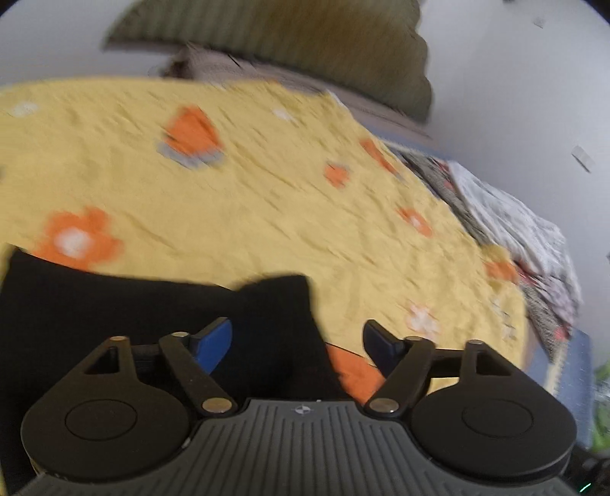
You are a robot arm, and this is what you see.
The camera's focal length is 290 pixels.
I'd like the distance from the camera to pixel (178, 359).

7.9 centimetres

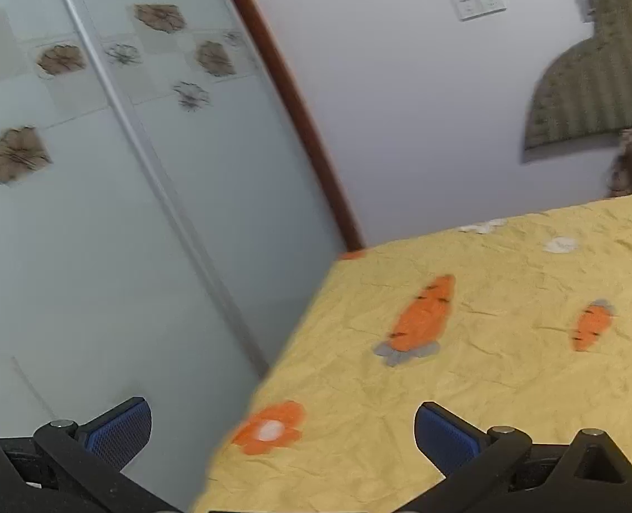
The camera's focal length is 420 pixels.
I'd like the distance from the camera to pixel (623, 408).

33.0 centimetres

